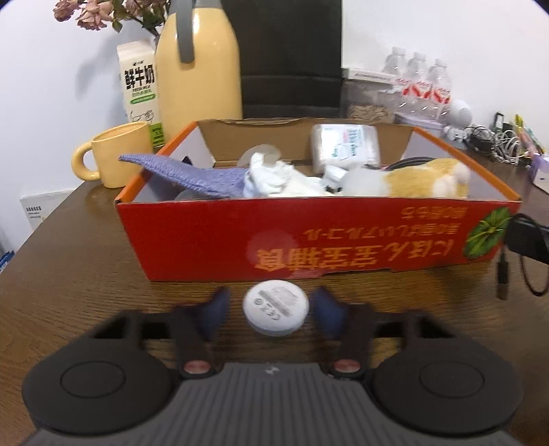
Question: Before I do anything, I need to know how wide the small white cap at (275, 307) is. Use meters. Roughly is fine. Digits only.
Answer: 0.04

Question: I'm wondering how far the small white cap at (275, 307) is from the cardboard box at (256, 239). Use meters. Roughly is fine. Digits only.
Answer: 0.04

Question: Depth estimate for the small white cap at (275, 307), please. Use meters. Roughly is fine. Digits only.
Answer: 0.15

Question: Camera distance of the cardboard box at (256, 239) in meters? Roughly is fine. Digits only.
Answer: 0.16

